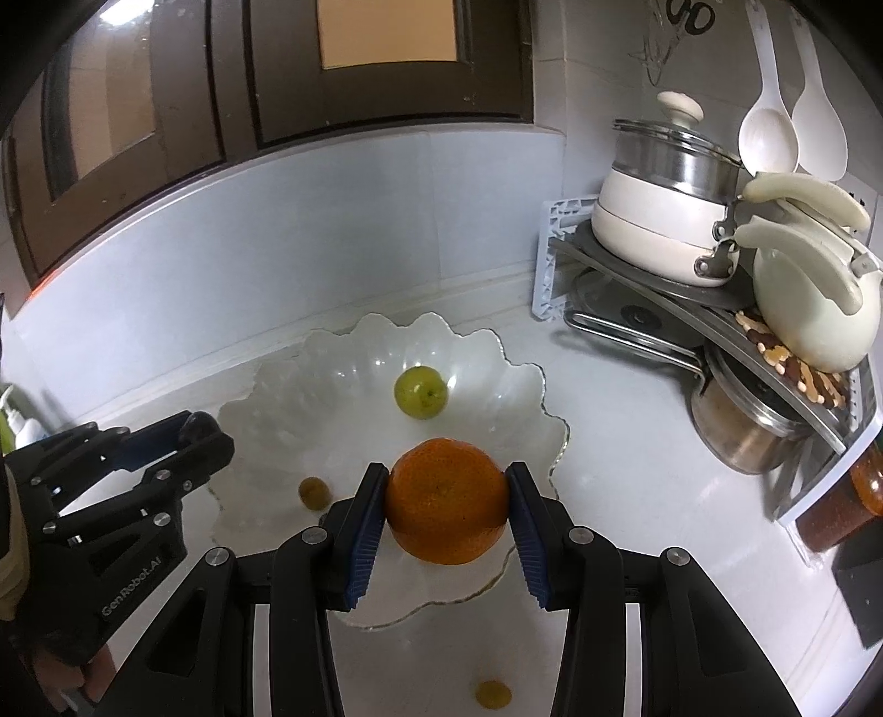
In camera terms, the target is the green fruit @ (421, 392): what left/right, up/down and forward/back move should the small yellow fruit @ (313, 491) make to get there? I need it in centimetres.

Right by 8.3 cm, then up by 7.8 cm, then forward by 5.2 cm

With the gripper fingers opening to 3.7 cm, is the green fruit @ (421, 392) too wide to fit between them? (yes/no)

Yes

